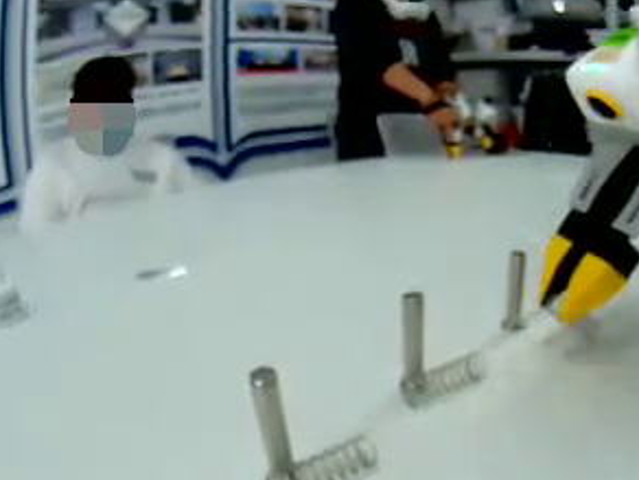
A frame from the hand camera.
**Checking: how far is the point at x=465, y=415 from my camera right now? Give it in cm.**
22.7 cm

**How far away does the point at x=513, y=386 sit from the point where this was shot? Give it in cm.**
24.5 cm

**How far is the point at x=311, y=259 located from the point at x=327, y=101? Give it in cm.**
232.3 cm

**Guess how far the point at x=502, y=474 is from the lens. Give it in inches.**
7.1 in

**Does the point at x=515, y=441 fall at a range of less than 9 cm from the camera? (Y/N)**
N

